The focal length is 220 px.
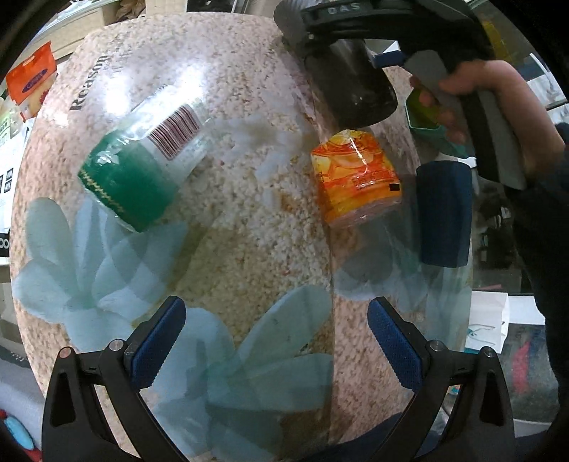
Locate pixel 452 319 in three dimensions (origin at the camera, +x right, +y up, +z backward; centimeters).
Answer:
(27.2, -13.0, -24.5)

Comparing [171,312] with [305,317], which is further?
[305,317]

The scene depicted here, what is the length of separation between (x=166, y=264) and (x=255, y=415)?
0.152 metres

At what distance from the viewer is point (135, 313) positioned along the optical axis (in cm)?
12.7

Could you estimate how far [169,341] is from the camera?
0.279 feet

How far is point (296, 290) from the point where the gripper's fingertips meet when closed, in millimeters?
39

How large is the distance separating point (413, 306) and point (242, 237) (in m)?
0.208

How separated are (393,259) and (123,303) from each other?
24.6 centimetres

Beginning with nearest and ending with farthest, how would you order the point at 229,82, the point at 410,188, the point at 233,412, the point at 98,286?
the point at 98,286, the point at 233,412, the point at 229,82, the point at 410,188

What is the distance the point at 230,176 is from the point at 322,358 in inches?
6.72

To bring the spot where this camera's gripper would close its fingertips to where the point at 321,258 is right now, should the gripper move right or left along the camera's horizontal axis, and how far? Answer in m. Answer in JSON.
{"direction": "right", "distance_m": 0.035}

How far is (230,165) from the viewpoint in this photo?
159 millimetres

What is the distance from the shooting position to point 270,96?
17.6 cm

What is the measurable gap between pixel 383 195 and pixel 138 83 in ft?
0.762

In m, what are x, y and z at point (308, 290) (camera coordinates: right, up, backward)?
(0.023, -0.043, -0.170)

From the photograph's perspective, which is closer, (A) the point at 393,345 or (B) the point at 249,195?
(A) the point at 393,345

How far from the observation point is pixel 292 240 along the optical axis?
17.0 centimetres

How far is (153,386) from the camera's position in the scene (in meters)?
0.122

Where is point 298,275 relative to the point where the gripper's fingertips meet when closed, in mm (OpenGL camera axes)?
(15, 5, -38)

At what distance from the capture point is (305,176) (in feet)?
0.586

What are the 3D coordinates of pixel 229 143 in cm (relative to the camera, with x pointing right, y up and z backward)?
(-4.0, 7.4, -16.0)

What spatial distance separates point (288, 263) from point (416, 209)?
0.581 ft

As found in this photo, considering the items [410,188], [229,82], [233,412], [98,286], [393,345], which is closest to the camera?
[393,345]

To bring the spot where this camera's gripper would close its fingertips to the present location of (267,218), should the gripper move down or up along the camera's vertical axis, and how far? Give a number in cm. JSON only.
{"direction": "up", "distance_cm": 4.9}

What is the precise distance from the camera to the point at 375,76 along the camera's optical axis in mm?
143

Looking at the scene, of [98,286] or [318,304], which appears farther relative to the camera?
[318,304]

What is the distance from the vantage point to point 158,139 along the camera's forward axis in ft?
0.289
